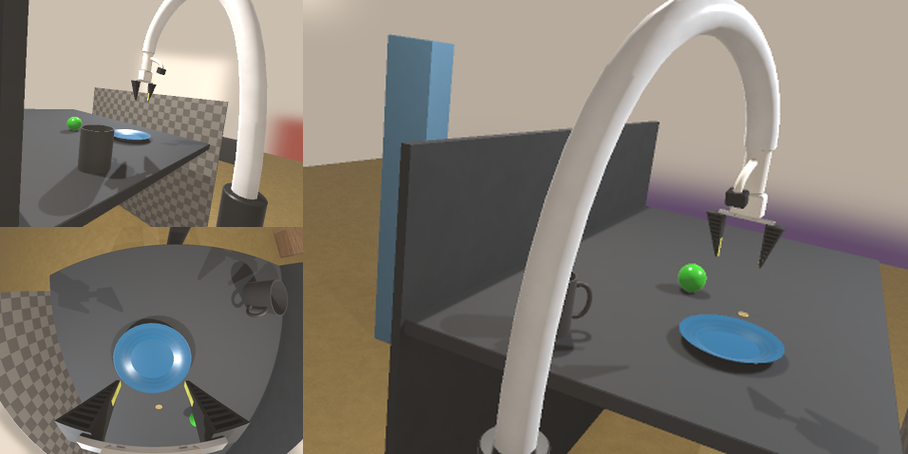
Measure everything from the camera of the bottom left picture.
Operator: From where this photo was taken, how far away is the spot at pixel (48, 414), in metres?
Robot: The depth is 0.370 m.
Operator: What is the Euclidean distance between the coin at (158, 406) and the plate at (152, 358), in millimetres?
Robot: ~187 mm
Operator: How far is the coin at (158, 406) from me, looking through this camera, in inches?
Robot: It's 15.0 in away.
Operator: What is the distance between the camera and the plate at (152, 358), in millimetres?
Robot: 325 mm from the camera.
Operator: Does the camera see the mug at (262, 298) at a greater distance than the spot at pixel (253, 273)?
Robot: No.
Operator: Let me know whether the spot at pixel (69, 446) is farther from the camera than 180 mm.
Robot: Yes.
